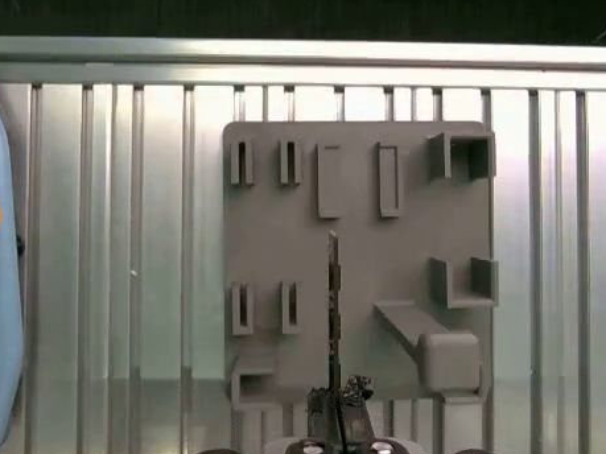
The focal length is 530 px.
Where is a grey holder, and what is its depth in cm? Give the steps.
Pixel: (402, 189)
Endpoints: (226, 266), (494, 262)
Size in the image = √((494 - 226)² + (266 - 262)²) = 268 px
True size ≈ 19.8 cm
Depth = focal length · true size / size in the image = 530 · 19.8 / 268 = 39.2 cm
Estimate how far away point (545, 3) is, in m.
1.256
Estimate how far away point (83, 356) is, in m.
0.401
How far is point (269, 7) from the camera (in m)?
1.217
